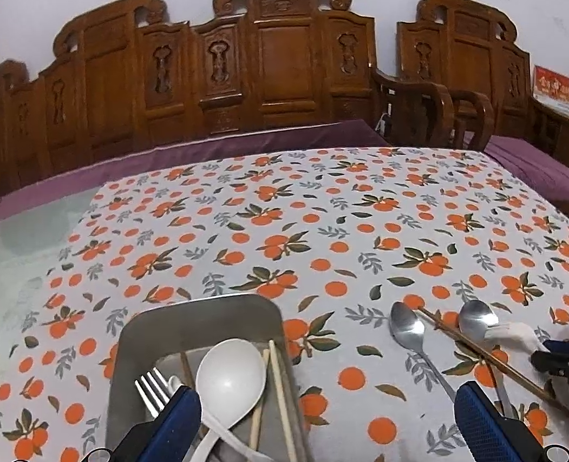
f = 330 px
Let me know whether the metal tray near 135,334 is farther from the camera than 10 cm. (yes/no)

Yes.

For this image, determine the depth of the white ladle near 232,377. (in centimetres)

About 21.4 cm.

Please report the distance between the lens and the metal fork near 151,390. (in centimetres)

About 21.5 cm.

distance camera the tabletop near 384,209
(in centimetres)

About 44.5 cm.

